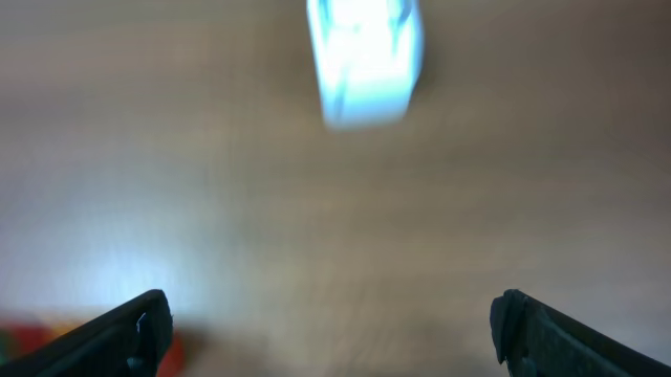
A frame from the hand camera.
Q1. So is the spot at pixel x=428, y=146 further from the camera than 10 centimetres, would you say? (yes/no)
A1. yes

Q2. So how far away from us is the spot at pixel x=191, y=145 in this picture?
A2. 32 centimetres

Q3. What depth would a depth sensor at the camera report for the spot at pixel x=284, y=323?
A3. 25 centimetres

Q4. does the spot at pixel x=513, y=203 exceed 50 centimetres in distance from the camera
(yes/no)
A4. no

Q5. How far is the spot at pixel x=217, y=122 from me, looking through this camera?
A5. 33 centimetres

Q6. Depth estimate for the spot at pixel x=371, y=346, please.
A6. 24 centimetres

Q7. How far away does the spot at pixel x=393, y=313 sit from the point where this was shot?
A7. 25 centimetres

